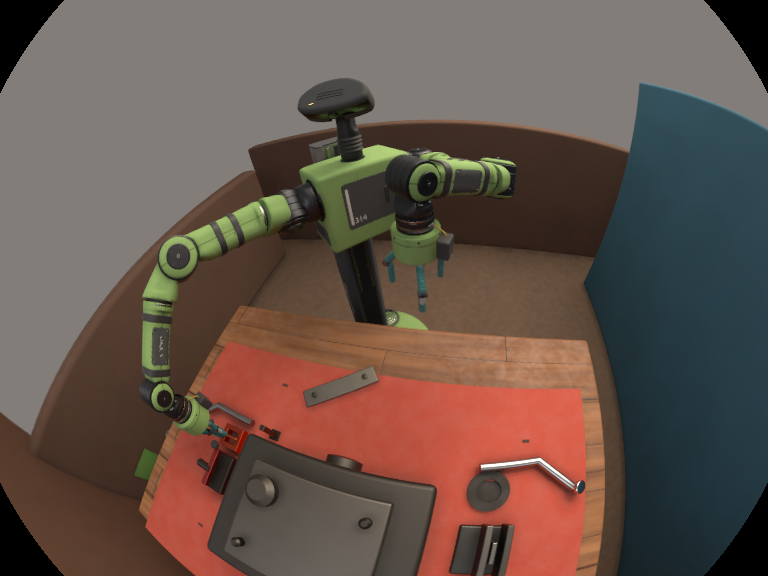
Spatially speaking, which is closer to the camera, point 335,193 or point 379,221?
point 335,193

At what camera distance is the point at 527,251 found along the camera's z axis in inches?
83.36

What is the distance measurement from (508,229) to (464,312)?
909 millimetres

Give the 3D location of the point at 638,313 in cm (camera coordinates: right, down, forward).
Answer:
(147.6, 14.8, 98.4)

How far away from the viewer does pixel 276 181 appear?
7.244 feet

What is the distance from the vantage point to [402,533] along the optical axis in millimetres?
260

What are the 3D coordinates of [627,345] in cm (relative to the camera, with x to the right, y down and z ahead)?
(147.8, 34.9, 105.5)

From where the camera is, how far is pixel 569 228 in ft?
6.036

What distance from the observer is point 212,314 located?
161.9 centimetres

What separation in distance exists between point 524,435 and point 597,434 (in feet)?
0.716

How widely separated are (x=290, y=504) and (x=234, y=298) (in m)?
1.904

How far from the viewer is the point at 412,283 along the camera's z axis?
200.2 cm

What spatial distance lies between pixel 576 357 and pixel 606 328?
4.090 feet

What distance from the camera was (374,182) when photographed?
639 mm

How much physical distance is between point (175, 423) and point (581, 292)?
8.063ft

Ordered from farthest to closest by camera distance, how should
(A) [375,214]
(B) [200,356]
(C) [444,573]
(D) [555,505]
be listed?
(B) [200,356]
(A) [375,214]
(D) [555,505]
(C) [444,573]

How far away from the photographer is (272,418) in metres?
0.578

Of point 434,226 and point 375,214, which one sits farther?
point 375,214

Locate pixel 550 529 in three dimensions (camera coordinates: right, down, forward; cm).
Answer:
(35.3, 51.2, 29.4)

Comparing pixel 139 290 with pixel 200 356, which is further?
pixel 200 356

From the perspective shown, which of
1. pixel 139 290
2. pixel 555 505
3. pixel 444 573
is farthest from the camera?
pixel 139 290

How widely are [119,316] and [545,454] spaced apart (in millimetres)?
1885

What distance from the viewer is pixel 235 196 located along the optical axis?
5.650 feet
